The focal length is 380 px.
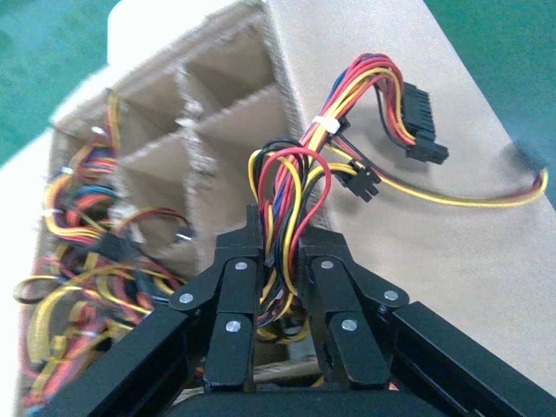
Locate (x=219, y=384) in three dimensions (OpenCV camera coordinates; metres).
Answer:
(-0.012, 0.037, 0.078)

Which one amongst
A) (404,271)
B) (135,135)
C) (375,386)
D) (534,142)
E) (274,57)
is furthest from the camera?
(534,142)

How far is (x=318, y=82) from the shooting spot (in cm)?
26.3

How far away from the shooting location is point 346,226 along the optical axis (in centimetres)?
21.2

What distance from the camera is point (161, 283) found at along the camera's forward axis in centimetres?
27.6

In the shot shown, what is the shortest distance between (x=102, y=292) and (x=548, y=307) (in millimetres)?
254

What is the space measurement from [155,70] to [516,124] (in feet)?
3.393

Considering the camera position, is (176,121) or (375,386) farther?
(176,121)

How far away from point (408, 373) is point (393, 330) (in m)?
0.012

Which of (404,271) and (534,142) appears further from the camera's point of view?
(534,142)

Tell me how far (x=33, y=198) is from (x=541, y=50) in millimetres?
1318

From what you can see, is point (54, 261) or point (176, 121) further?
point (176, 121)

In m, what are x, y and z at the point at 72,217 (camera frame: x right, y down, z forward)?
(-0.186, 0.008, 0.329)

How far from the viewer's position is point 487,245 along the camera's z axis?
222mm

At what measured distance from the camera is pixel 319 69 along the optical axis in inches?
10.64

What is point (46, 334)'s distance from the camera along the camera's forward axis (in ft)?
0.824

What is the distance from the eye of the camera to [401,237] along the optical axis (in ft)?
0.711

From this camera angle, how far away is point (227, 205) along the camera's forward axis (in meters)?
0.307

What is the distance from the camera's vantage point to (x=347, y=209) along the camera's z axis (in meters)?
0.216

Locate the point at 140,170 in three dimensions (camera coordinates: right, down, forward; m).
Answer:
(-0.126, -0.034, 0.337)

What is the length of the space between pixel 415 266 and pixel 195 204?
14.8cm

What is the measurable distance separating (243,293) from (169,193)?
275 mm

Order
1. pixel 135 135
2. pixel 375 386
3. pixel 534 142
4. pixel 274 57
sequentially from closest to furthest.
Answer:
pixel 375 386, pixel 274 57, pixel 135 135, pixel 534 142
